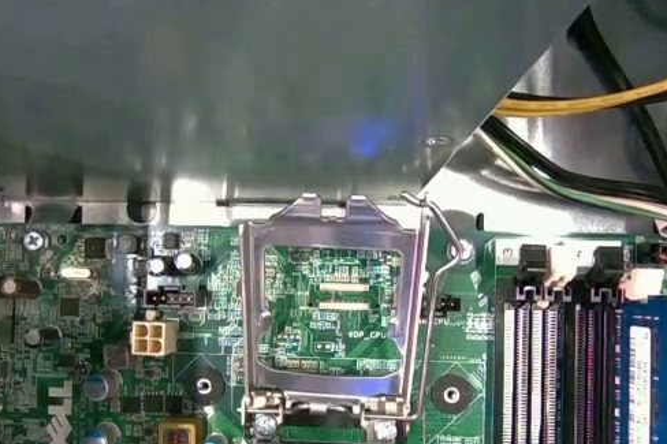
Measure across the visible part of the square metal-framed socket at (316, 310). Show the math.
True size ≈ 4.8 cm
Endpoints: (244, 306), (418, 317)
Apparent size = sqrt((418 - 244)^2 + (317 - 306)^2) = 174 px
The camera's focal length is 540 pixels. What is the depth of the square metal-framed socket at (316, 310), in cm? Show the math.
Distance = focal length * true size / apparent size = 540 * 4.8 / 174 = 14.9 cm
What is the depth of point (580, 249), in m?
0.147
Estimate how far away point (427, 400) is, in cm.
16.4
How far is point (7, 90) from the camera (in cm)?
7.9
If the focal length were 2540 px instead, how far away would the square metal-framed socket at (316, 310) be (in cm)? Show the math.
Distance = focal length * true size / apparent size = 2540 * 4.8 / 174 = 70.1 cm
